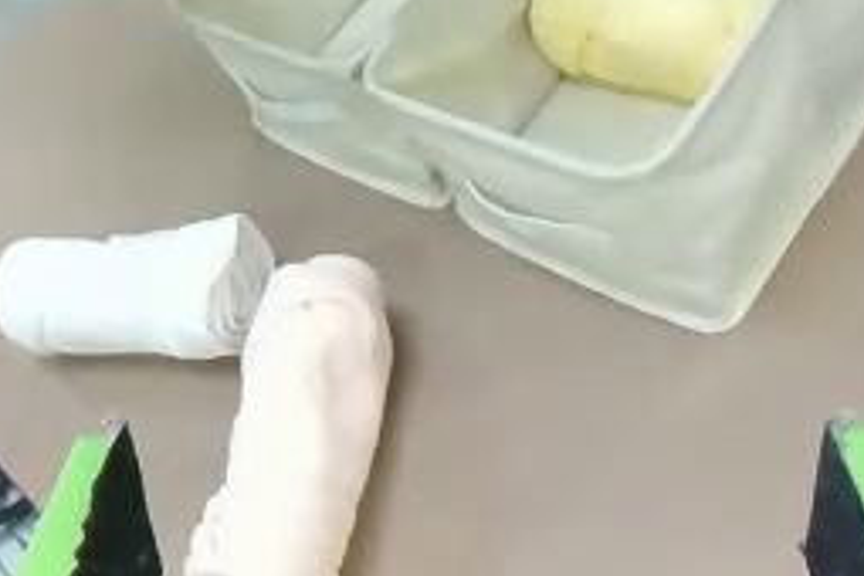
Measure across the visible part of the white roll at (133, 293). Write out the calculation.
Actual span ~ 7.7 cm
Edge pixels: (126, 238), (141, 353)
Span in the image = sqrt((141 - 126)**2 + (353 - 238)**2) = 116 px
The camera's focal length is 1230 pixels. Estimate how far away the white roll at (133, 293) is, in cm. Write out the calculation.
Depth = focal length * actual span / span in the image = 1230 * 7.7 / 116 = 81.6 cm
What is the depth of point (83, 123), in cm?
106.1
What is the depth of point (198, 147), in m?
0.963
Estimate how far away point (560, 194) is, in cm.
62.4
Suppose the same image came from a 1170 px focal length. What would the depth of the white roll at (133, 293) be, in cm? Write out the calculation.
Depth = focal length * actual span / span in the image = 1170 * 7.7 / 116 = 77.7 cm
